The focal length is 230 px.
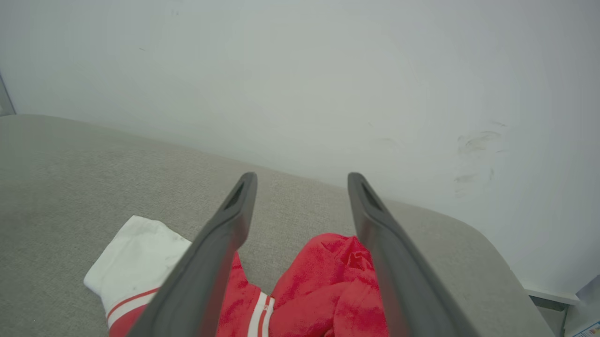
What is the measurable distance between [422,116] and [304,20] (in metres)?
0.332

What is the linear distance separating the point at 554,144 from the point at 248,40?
0.724m

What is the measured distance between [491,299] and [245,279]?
319 mm

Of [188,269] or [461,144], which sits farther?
[461,144]

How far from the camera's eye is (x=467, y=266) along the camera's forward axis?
33.0 centimetres

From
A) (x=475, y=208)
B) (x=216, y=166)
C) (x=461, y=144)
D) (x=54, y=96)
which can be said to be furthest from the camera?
(x=54, y=96)

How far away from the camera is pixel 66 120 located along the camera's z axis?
0.515m

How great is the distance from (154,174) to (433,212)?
52.5 cm

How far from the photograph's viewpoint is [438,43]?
1.468 feet

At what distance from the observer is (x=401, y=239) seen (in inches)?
2.85

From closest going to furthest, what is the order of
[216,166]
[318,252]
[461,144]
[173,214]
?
[318,252] < [173,214] < [216,166] < [461,144]

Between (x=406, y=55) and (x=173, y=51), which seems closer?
(x=406, y=55)

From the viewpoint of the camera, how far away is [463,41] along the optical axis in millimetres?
438

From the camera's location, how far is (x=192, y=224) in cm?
29.6

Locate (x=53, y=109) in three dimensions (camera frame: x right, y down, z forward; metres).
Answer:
(-0.819, -0.191, 0.719)

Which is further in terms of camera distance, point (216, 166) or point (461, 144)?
point (461, 144)

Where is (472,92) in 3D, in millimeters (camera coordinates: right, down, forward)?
(365, -156, 474)

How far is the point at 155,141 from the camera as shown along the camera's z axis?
510 mm

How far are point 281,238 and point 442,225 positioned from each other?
0.305 metres

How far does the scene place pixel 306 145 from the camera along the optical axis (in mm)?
598

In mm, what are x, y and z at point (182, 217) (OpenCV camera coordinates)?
(-157, 69, 303)

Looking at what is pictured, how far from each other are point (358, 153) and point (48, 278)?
0.563 meters

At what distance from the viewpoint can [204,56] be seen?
21.46 inches
